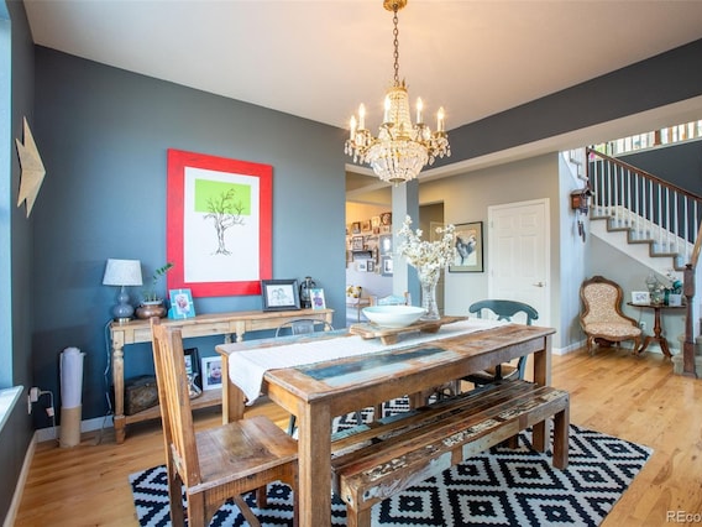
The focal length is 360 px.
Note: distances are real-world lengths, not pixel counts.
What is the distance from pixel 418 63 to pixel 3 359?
3125 mm

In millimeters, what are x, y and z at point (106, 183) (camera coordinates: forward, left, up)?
(2716, 1851, 605)

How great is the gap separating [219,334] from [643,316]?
17.5 ft

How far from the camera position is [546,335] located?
2229 millimetres

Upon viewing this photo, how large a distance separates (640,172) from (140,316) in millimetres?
6373

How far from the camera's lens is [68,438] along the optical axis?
2375 millimetres

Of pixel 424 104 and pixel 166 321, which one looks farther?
pixel 424 104

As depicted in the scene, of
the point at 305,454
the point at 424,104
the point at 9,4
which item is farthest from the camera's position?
the point at 424,104

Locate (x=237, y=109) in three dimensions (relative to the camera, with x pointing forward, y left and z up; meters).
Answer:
(3.31, 1.05, 1.42)

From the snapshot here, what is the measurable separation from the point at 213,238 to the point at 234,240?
0.60ft

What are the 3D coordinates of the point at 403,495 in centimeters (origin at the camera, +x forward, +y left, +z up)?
(186, -27, -120)

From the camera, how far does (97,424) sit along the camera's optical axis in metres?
2.64

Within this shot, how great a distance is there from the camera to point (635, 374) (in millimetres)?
3824

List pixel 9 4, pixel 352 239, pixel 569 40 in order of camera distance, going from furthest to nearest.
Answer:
1. pixel 352 239
2. pixel 569 40
3. pixel 9 4

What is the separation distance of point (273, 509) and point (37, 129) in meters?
2.86

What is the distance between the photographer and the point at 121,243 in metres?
2.75

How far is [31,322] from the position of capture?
236 centimetres

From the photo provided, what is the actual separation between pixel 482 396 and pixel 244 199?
2.52 meters

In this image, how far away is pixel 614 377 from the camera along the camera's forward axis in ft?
12.2

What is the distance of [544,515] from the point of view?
67.2 inches

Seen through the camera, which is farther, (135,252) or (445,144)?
(135,252)

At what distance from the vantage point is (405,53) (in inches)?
103

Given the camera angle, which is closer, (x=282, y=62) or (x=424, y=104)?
(x=282, y=62)
